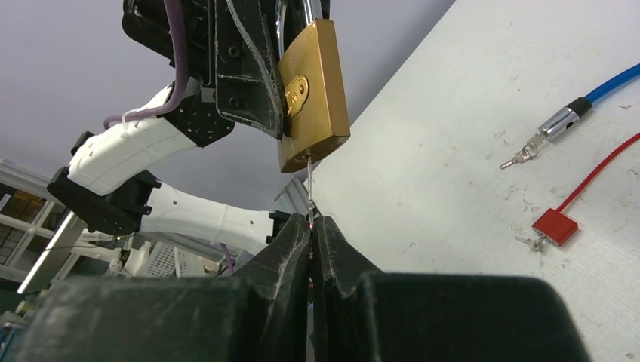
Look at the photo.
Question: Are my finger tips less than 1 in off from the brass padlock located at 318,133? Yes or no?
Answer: No

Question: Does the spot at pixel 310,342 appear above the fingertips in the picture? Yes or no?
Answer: No

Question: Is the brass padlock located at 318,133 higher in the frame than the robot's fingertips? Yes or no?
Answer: Yes

